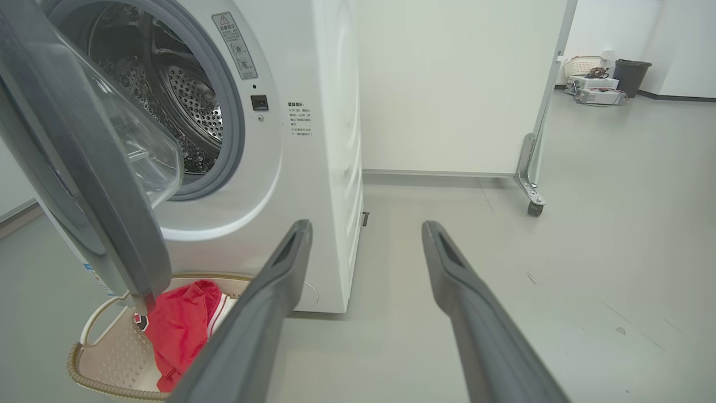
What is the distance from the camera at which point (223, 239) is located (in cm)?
48.7

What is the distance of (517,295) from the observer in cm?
62.8

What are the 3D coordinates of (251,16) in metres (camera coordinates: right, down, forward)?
(-0.121, -0.209, 0.330)

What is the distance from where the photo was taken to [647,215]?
2.916 feet

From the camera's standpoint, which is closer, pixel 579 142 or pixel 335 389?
pixel 335 389

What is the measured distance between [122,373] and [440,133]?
1.01m

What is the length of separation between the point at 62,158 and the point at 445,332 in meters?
0.60

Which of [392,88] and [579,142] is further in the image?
[579,142]

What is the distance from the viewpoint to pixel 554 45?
81.6 cm

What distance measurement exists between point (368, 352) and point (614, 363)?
46.0 cm

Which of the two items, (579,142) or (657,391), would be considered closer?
(657,391)

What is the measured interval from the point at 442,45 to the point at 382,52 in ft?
0.56

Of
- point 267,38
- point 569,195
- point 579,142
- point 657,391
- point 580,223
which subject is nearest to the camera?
point 267,38

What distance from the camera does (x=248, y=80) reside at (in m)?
0.38

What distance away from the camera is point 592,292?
2.053 feet

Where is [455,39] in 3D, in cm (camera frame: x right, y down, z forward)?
(28.0, -46.2, 83.5)

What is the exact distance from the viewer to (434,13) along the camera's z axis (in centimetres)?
80.9

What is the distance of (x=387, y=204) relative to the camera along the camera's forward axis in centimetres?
100.9

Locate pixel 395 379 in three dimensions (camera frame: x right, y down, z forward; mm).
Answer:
(66, 318, 474)

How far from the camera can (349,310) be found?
0.61 metres

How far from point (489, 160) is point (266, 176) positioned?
82.9 centimetres

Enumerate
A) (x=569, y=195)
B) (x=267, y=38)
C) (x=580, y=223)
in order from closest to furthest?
1. (x=267, y=38)
2. (x=580, y=223)
3. (x=569, y=195)

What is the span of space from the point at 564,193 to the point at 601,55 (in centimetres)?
263.3
